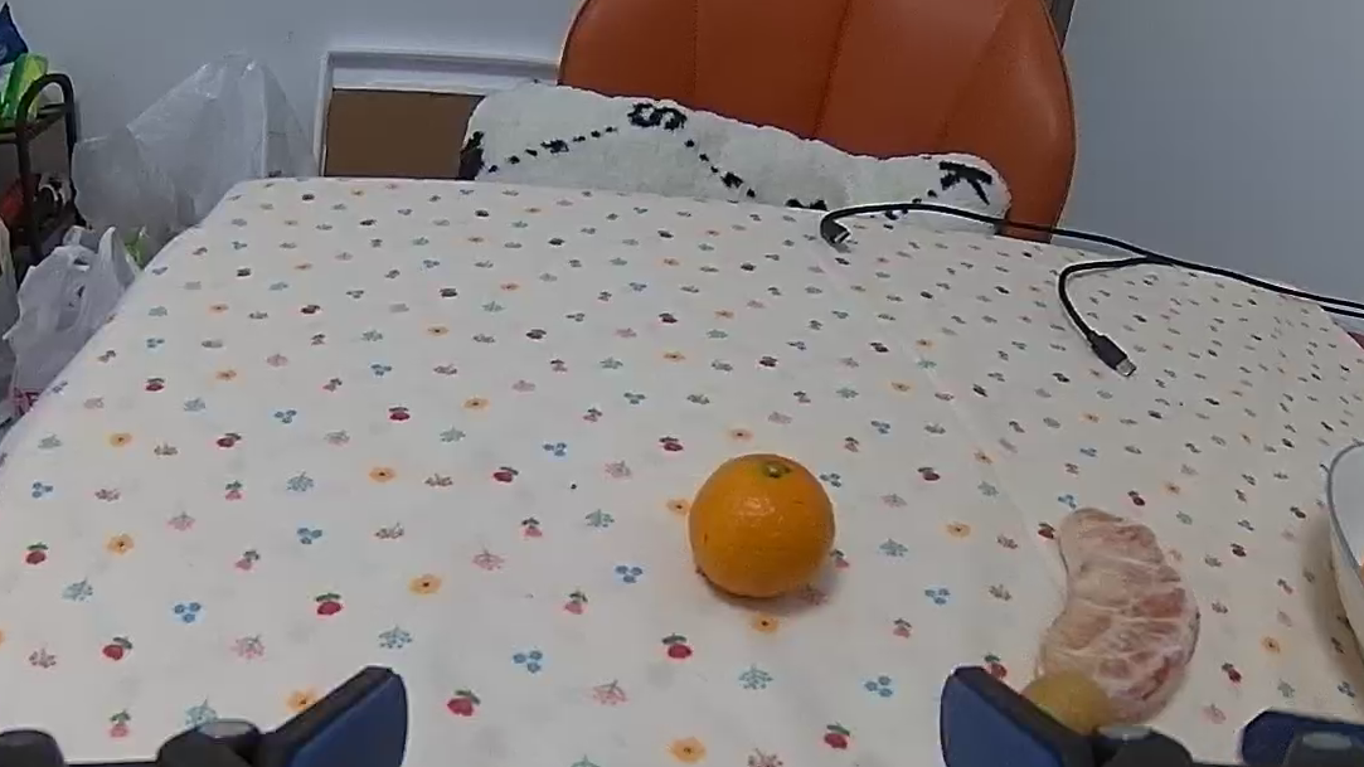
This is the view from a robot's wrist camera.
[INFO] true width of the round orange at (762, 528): 4.0 centimetres
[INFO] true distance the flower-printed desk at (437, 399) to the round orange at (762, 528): 12.6 centimetres
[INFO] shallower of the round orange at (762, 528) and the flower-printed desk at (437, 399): The round orange
